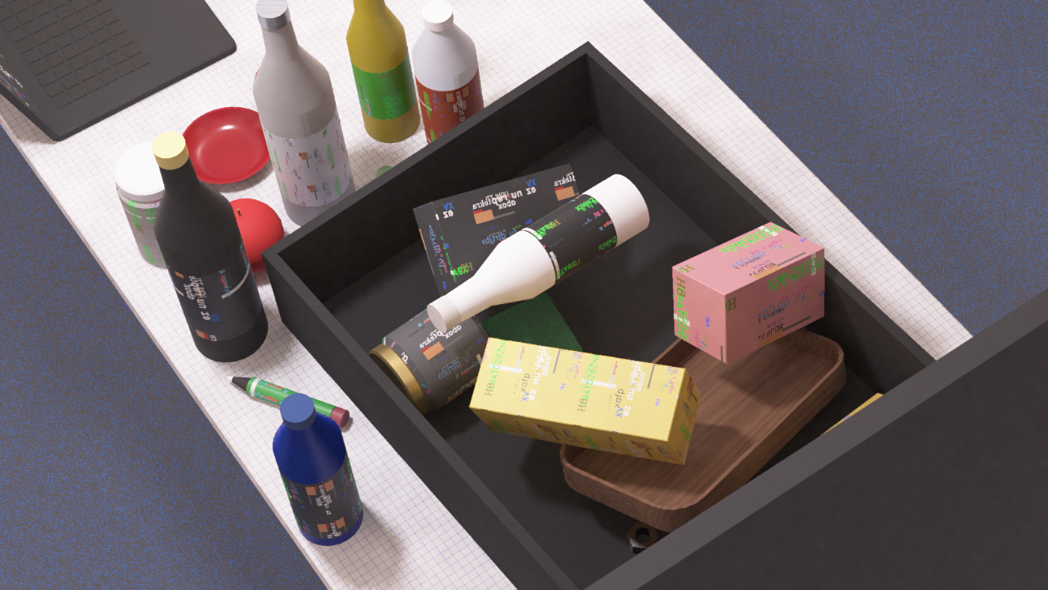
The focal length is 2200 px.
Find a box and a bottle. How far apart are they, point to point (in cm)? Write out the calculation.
Box: pixel (748, 292), depth ≈ 198.3 cm
Bottle: pixel (299, 120), depth ≈ 211.5 cm
Difference in the image plane ≈ 44.9 cm
Depth difference = 211.5 - 198.3 = 13.2 cm
Straight-line distance = √(difference in the image plane² + depth difference²) = √(44.9² + 13.2²) = 46.8 cm
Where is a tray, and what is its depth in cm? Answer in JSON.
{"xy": [723, 431], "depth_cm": 202.9}
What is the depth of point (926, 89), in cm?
342.1
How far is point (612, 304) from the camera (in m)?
2.18
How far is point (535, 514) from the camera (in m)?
2.05
